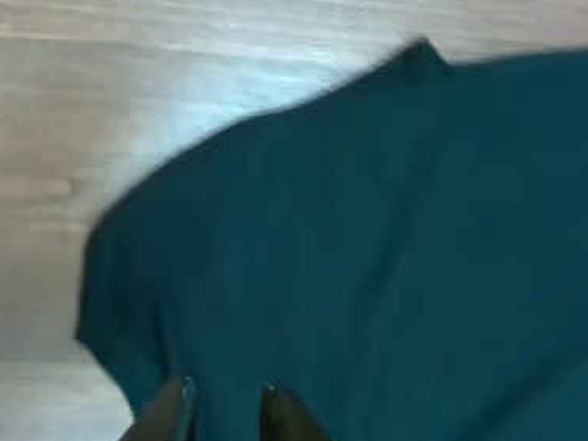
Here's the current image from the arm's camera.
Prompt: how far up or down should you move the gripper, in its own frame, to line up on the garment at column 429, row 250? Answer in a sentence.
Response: It's 0.108 m down in the gripper's frame.

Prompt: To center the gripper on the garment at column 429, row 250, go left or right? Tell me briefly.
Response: Should be right.

